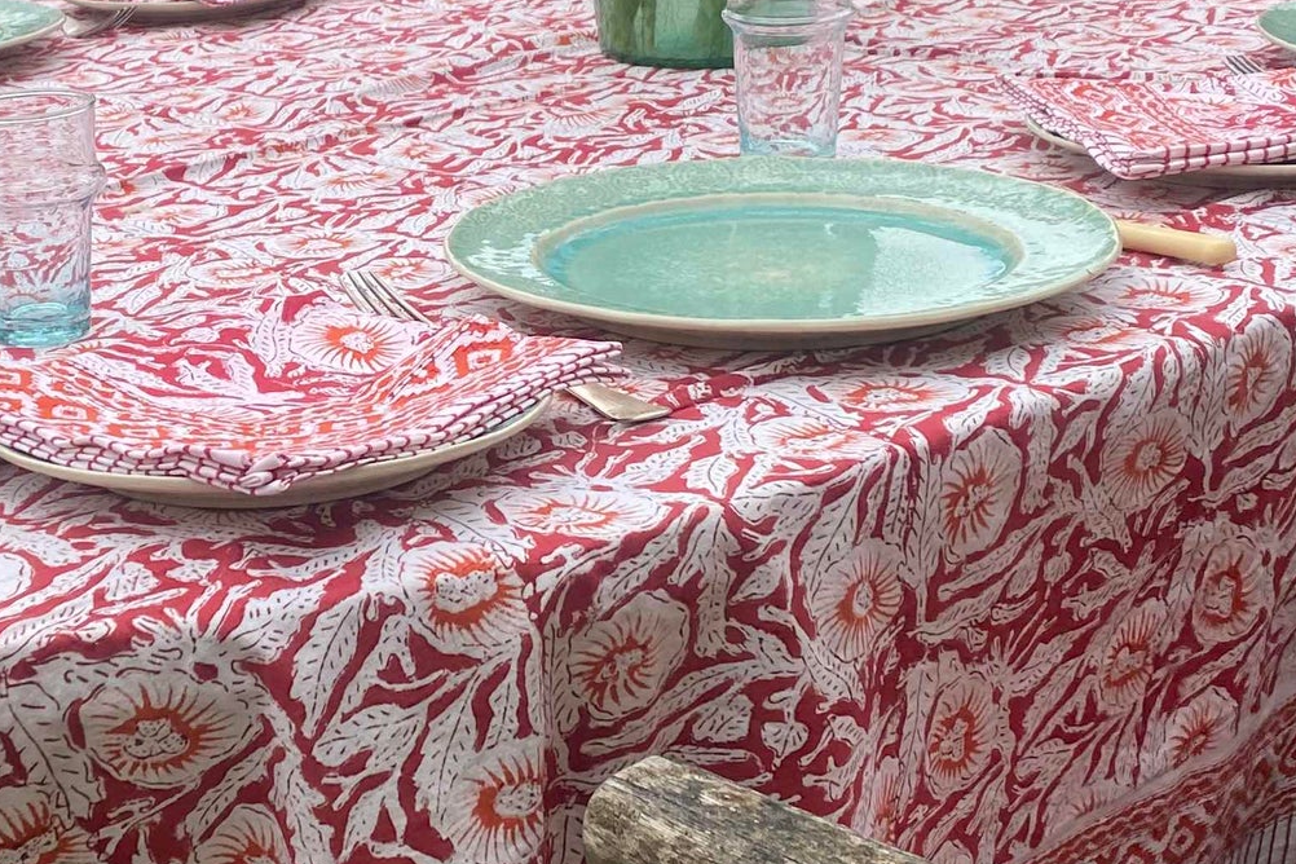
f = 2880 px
### checking depth order, the turquoise ceramic plate at pixel x=781, y=246 or the folded napkin at pixel x=258, y=391 nearer the camera?
A) the folded napkin
B) the turquoise ceramic plate
A) the folded napkin

### Camera-to-fork at pixel x=415, y=313 range?
A) 70.0 centimetres
B) 105.8 centimetres
B) 105.8 centimetres

### What's the distance between the folded napkin at pixel x=258, y=391 and the turquoise ceramic plate at pixel x=781, y=246?
A) 80.9 centimetres
B) 25.0 centimetres
C) 45.0 centimetres
D) 145.5 centimetres
B) 25.0 centimetres

